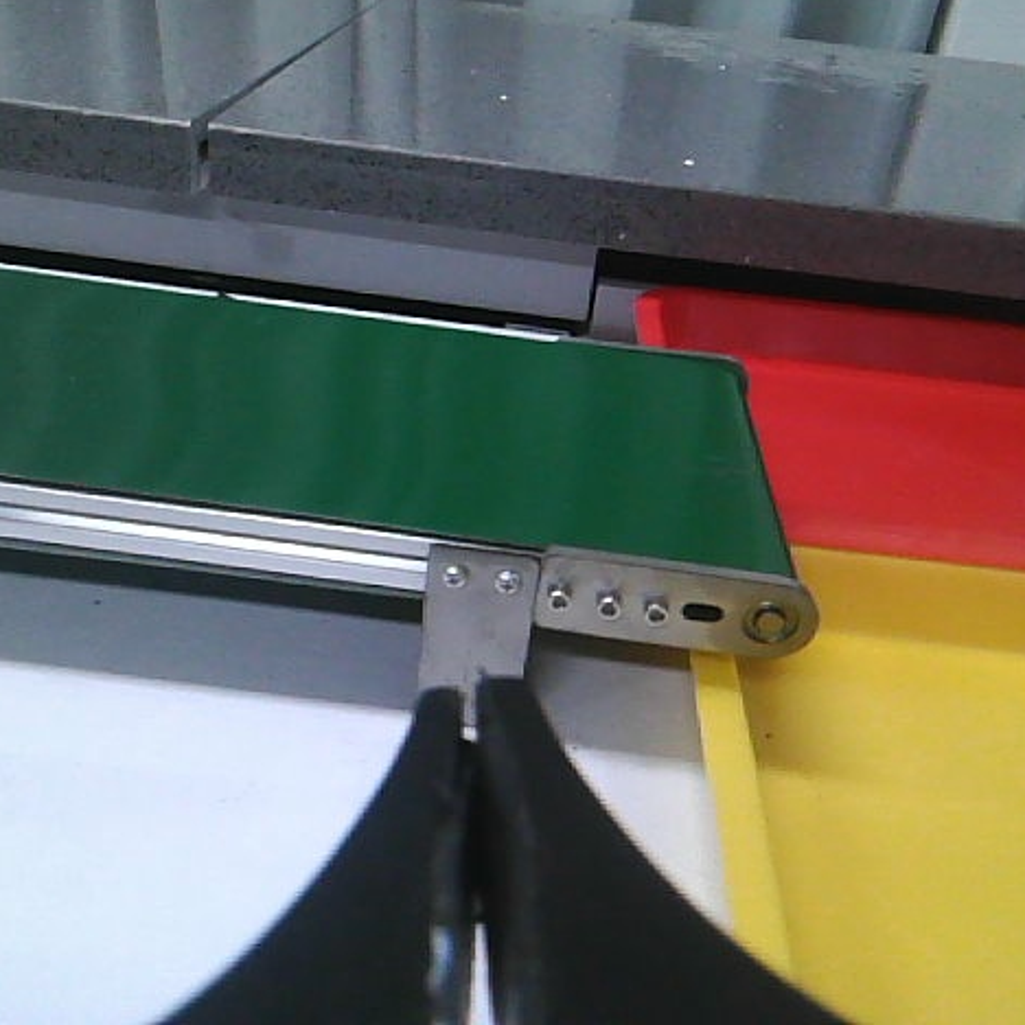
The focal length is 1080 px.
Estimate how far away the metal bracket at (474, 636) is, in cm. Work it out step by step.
Physical span ≈ 3.2 cm
Edges: (424, 630), (528, 643)
Span in pixels = √((528 − 424)² + (643 − 630)²) = 105 px
Depth = focal length × physical span ÷ span in pixels = 1080 × 3.2 ÷ 105 = 32.9 cm
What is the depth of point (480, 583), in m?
0.320
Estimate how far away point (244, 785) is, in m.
0.321
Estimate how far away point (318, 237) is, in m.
0.626
